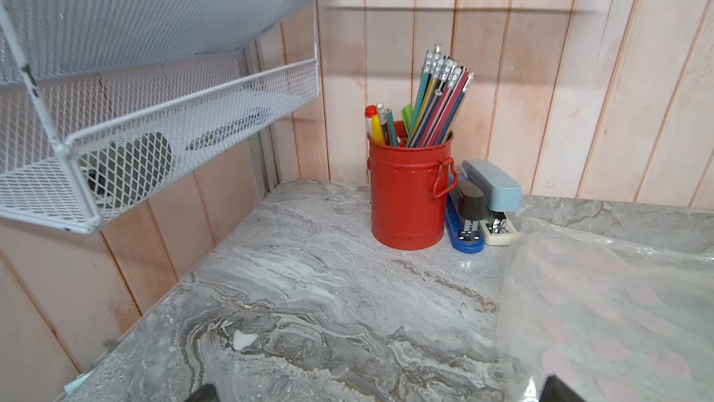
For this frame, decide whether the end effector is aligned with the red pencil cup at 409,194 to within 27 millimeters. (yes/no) no
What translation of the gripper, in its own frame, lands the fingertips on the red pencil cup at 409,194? right: 30 millimeters, down: 48 millimeters and forward: 238 millimeters
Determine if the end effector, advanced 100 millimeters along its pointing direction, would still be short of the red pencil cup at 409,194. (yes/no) yes
